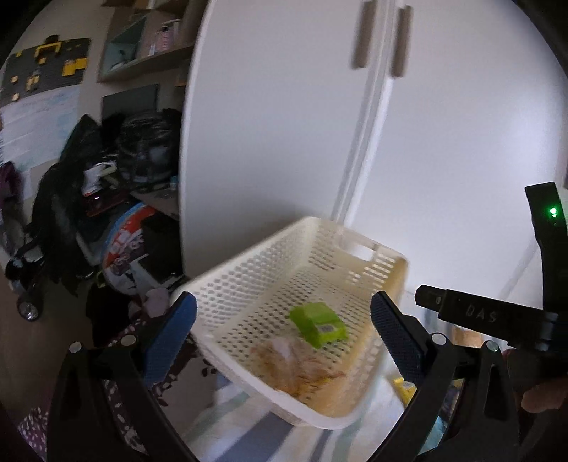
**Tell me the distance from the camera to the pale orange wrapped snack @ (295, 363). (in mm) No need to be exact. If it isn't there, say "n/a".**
204 mm

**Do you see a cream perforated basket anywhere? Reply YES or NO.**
YES

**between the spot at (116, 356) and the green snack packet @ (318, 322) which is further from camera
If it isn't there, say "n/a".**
The green snack packet @ (318, 322)

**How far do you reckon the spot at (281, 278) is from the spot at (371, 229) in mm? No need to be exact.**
192 mm

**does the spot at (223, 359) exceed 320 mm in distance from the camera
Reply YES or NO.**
NO

